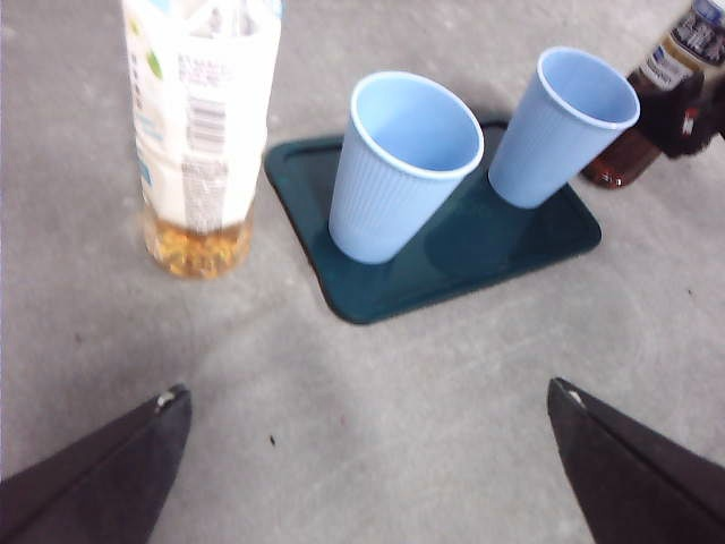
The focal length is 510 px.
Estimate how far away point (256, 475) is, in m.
0.281
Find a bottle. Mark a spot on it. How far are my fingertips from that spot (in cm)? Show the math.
Where the fingertips would meet: pixel (375, 396), depth ≈ 12.3 cm
Bottle: pixel (202, 56), depth ≈ 19.7 cm
Forward = object depth - fingertip depth = 19.7 - 12.3 = 7.4 cm
Right of the fingertips ≈ -6.5 cm
Down from the fingertips ≈ -11.2 cm
Total distance = sqrt(forward^2 + right^2 + down^2) = sqrt(7.4^2 + (-6.5)^2 + (-11.2)^2) = 14.9 cm
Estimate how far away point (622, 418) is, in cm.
9.9
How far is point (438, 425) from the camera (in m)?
0.328
